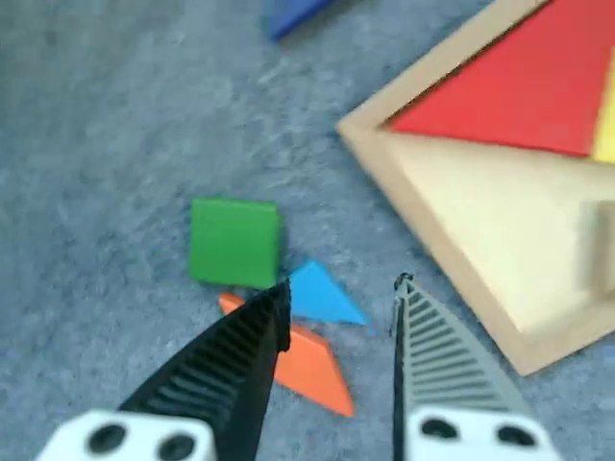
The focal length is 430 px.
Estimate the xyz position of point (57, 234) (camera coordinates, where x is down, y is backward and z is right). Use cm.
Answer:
(0.1, -18.8, -10.8)

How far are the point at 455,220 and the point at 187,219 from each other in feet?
0.352

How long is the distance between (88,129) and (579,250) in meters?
0.198

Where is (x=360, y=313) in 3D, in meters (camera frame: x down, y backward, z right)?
(0.033, -0.178, 0.022)

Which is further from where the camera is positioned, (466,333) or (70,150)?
(70,150)

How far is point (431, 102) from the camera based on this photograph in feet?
0.500

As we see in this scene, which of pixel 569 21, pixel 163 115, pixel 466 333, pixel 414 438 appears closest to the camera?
pixel 414 438

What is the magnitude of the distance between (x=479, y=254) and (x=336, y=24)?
0.333 ft

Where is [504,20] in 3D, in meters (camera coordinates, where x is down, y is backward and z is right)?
(-0.070, -0.144, 0.065)

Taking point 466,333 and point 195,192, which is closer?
point 466,333

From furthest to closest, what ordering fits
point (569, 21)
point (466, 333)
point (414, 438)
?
point (569, 21) > point (466, 333) > point (414, 438)

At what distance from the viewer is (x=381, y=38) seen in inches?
6.22

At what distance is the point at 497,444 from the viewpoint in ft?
0.232

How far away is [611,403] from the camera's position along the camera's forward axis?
0.593 ft

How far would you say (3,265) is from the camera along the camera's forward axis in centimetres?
19.4

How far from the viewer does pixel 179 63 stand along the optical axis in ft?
0.548

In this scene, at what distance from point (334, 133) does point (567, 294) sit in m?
0.109

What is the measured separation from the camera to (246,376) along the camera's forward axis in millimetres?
93

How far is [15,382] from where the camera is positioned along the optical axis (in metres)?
0.208

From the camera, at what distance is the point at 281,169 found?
0.172 metres

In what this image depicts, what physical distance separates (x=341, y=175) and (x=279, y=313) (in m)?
0.071

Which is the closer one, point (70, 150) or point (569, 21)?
point (569, 21)

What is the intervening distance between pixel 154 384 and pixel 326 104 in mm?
117
